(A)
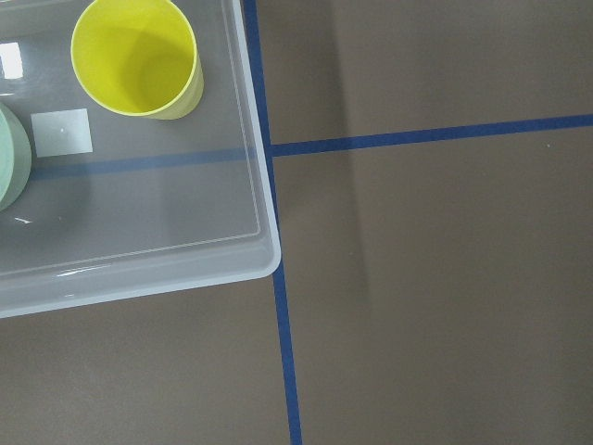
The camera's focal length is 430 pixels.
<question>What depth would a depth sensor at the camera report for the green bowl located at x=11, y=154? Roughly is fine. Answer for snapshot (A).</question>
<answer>The green bowl located at x=11, y=154 sits about 309 mm away.</answer>
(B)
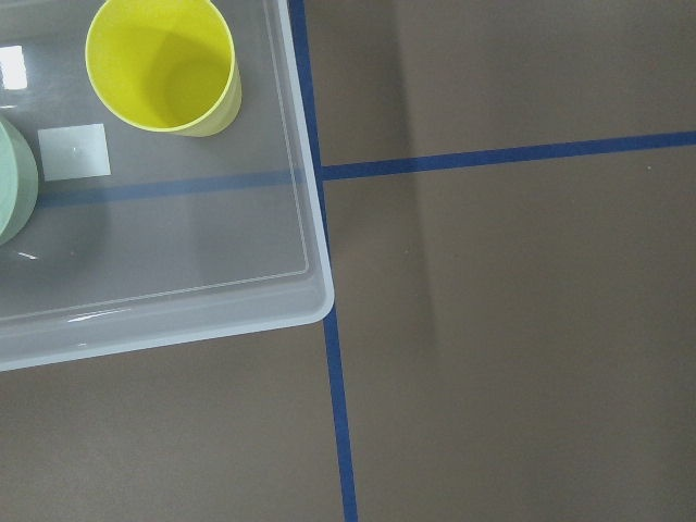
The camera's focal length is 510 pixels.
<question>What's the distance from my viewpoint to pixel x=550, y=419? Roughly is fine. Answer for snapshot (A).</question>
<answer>About 387 mm from the camera.</answer>
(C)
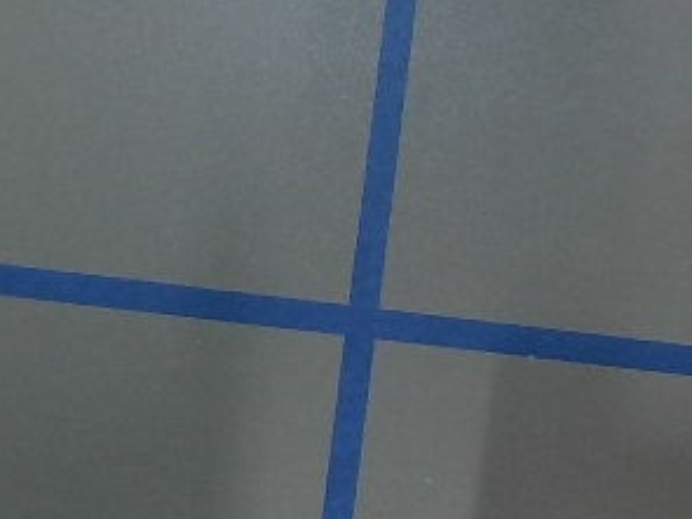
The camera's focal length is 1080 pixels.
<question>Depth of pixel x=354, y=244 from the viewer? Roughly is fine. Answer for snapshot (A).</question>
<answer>366 mm, roughly.</answer>
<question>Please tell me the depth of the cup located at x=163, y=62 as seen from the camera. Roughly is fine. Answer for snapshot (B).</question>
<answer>Close to 328 mm.</answer>
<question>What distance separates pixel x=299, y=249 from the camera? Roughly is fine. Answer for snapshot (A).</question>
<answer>The camera is 364 mm from pixel x=299, y=249.</answer>
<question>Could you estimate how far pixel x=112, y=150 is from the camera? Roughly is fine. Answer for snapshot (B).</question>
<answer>347 mm from the camera.</answer>
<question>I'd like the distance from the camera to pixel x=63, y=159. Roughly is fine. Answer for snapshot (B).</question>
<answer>It's about 346 mm away.</answer>
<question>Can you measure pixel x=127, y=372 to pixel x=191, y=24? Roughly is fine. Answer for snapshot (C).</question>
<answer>They're about 117 mm apart.</answer>
